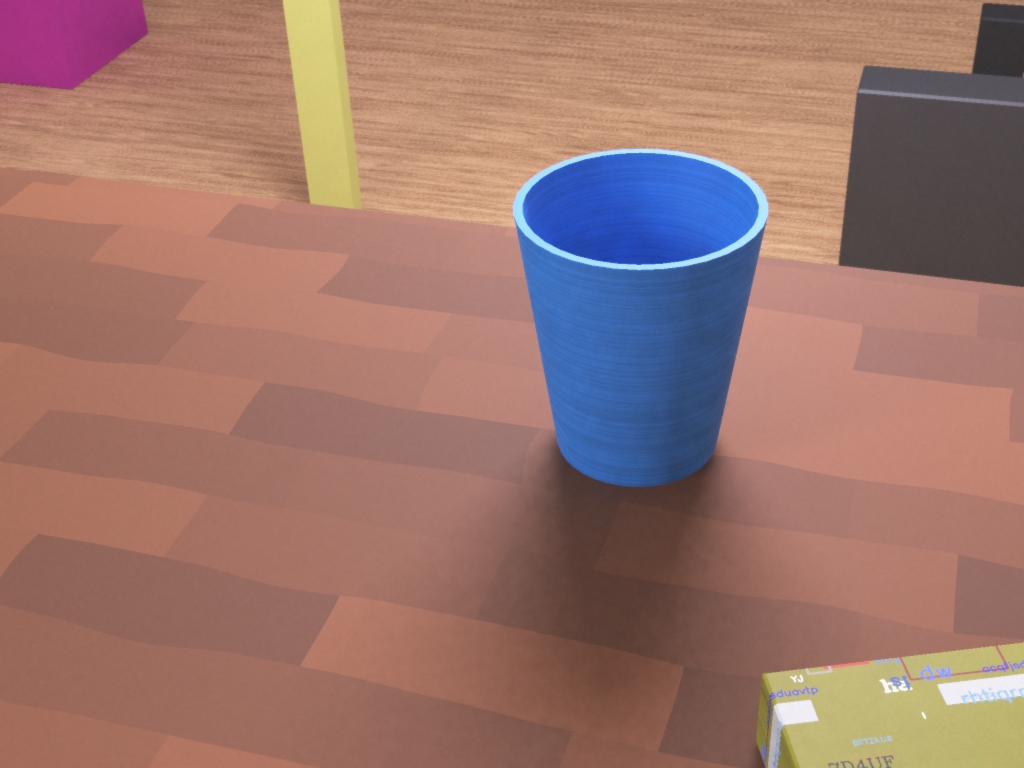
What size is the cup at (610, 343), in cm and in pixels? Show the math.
Physical size: about 11.7 cm
Opposite edges: (582, 471), (654, 149)
Apparent size = sqrt((654 - 582)^2 + (471 - 149)^2) = 330 px
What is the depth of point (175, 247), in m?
0.657
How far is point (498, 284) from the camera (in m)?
0.619
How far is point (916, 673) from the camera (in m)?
0.387
